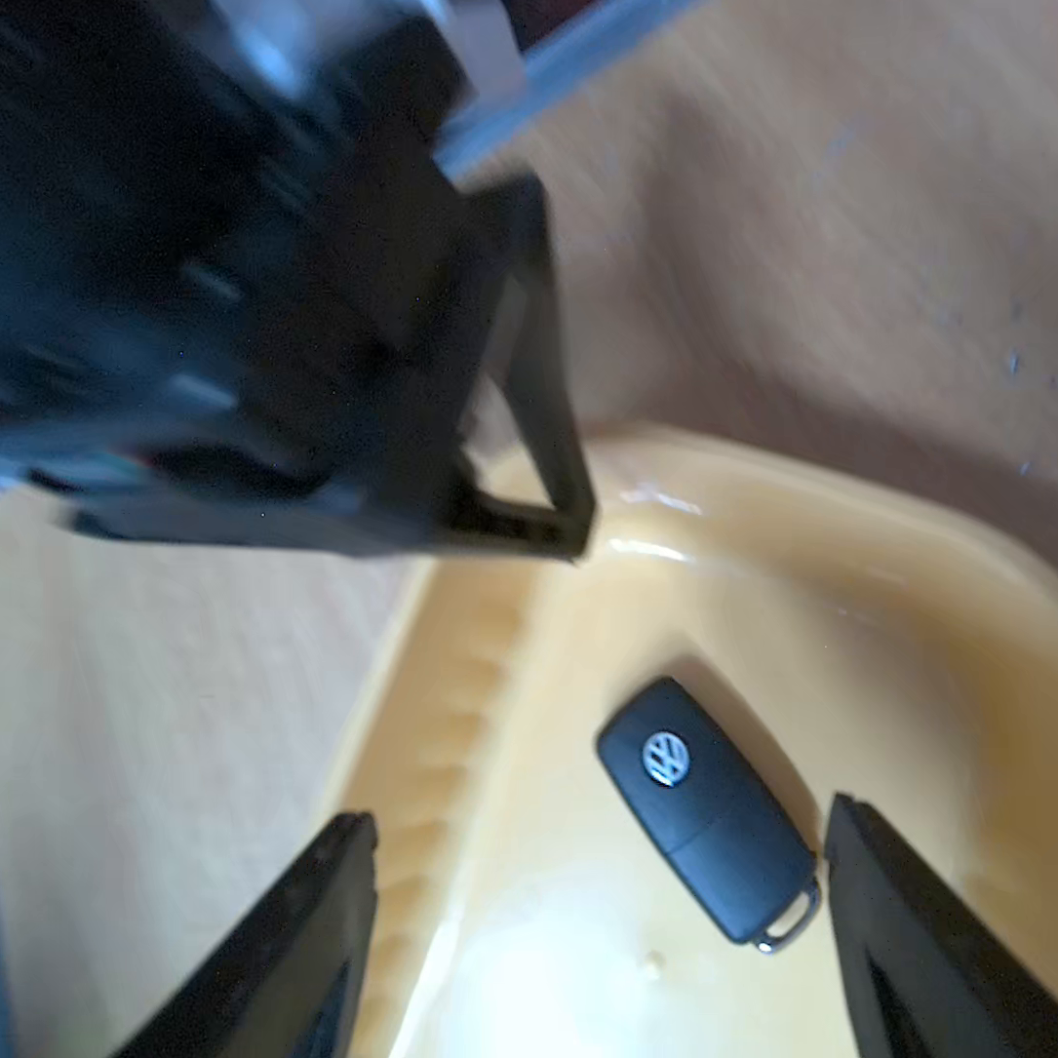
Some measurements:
Could you tell me whether the car key would fit into a gap 2 cm wide? True or false?
=> false
distance from camera to the car key? Use centimetres.
=> 17.9 cm
